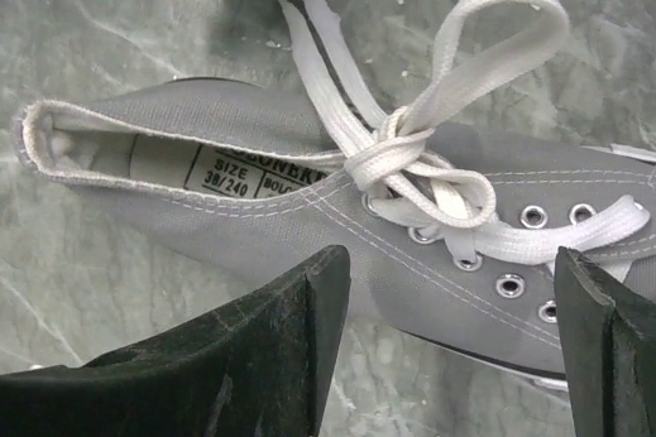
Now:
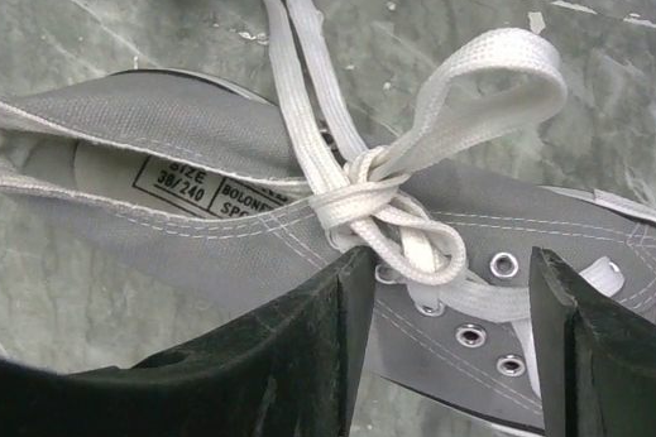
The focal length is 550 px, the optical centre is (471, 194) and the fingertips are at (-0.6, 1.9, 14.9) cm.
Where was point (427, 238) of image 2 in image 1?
[457, 191]
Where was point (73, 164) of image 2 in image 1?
[130, 171]
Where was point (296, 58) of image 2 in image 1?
[318, 53]
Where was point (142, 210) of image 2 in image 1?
[194, 195]
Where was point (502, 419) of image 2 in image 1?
[551, 372]
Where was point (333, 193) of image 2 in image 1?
[366, 151]
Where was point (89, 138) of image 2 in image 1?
[144, 130]
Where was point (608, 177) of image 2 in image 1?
[624, 134]
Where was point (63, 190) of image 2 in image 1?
[126, 180]
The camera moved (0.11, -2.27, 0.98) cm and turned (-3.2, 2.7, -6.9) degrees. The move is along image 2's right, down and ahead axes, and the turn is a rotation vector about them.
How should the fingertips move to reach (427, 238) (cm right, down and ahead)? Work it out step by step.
Match in image 1: (457, 191)
Lens distortion: small
Corrected for the turn = (457, 191) rotated by (3.2, -2.7, 6.9) degrees = (433, 157)
Shift in y = 157 - 238 = -81 px
Pixels from centre = 157 - 194 = -37 px
Depth = (focal length × move down - pixels from centre × move ahead) / shift = (550 × (-2.27) - (-37) × 0.98) / (-81) = (-1248.5 - (-36.26)) / (-81) = -1212.24 / (-81) = 15.0 cm
Right of the camera = (x - centre x) × depth / focal length = (427 - 471) × 15.0 / 550 = -1.2 cm
Down from the camera = (y - centre y) × depth / focal length = (238 - 194) × 15.0 / 550 = 1.2 cm
From the fingertips = (right, down, depth) - fingertips = (-1.2, 1.2, 15.0) - (-0.6, 1.9, 14.9) = (-0.6, -0.7, 0.1) cm
Would the fingertips close on that exact spot? yes
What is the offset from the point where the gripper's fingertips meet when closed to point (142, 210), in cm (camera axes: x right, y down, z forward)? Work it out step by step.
Match in image 1: (194, 195)
Lens distortion: small
Corrected for the turn = (194, 195) rotated by (3.2, -2.7, 6.9) degrees = (164, 128)
Shift in y = 128 - 210 = -82 px
Pixels from centre = 128 - 194 = -66 px
Depth = (focal length × move down - pixels from centre × move ahead) / shift = (550 × (-2.27) - (-66) × 0.98) / (-82) = (-1248.5 - (-64.68)) / (-82) = -1183.82 / (-82) = 14.4 cm
Right of the camera = (x - centre x) × depth / focal length = (142 - 471) × 14.4 / 550 = -8.6 cm
Down from the camera = (y - centre y) × depth / focal length = (210 - 194) × 14.4 / 550 = 0.4 cm
From the fingertips = (right, down, depth) - fingertips = (-8.6, 0.4, 14.4) - (-0.6, 1.9, 14.9) = (-8.0, -1.5, -0.5) cm
Would the fingertips close on that exact spot? no
